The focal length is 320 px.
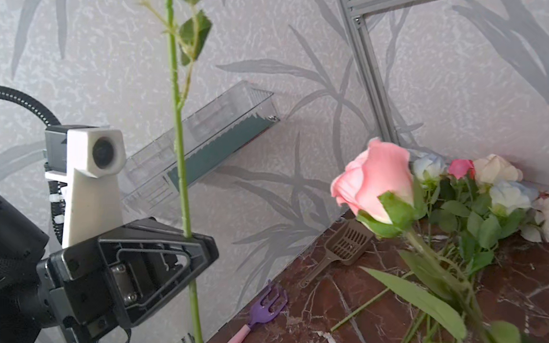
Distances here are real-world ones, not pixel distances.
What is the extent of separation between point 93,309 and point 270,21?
64.9 centimetres

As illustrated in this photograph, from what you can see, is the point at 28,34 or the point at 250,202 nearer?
the point at 28,34

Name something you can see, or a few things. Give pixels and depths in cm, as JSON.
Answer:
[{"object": "scoop", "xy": [344, 244], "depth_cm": 75.8}]

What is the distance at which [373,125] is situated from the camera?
3.026 feet

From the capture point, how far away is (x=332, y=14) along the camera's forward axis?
2.600 ft

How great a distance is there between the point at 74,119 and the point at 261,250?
0.49 metres

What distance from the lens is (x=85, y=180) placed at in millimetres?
232

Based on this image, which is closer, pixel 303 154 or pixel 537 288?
pixel 537 288

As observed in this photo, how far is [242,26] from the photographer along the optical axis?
0.70 meters

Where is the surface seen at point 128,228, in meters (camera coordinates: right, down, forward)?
(-0.111, 0.041, 0.239)

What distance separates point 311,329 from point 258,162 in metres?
0.37

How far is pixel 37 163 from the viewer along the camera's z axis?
22.27 inches

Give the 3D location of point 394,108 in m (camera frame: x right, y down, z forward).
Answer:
(0.313, -0.151, 0.883)

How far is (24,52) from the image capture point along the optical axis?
0.53 meters

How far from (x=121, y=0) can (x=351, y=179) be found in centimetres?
55.8

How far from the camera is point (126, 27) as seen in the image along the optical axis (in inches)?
23.39

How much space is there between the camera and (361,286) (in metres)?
0.65

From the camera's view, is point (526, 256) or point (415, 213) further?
point (526, 256)
